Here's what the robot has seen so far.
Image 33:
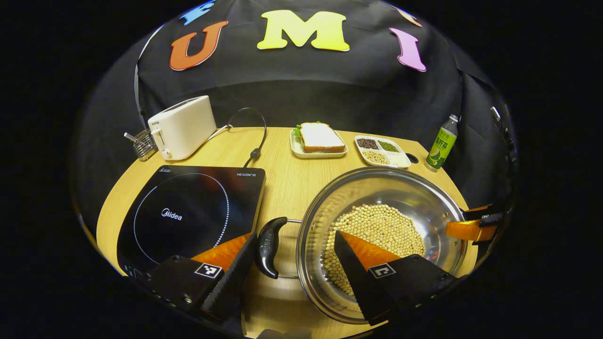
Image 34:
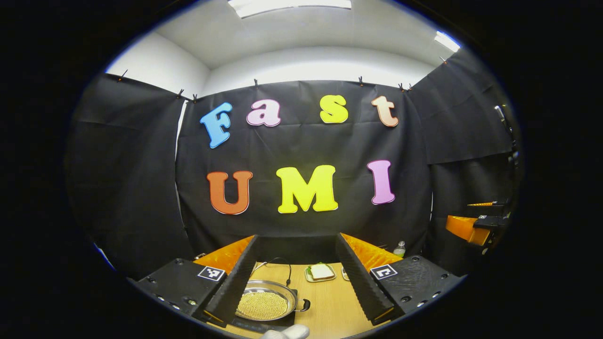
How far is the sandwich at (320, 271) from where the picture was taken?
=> 22.1 inches
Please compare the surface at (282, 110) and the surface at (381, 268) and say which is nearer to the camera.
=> the surface at (381, 268)
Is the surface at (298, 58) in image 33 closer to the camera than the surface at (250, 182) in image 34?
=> yes
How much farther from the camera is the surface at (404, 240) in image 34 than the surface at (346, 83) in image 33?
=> 9.1 inches
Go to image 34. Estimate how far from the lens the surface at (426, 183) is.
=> 27.3 inches
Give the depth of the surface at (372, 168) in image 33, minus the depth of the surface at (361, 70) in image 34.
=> -30.0 inches
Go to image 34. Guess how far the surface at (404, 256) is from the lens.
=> 25.4 inches
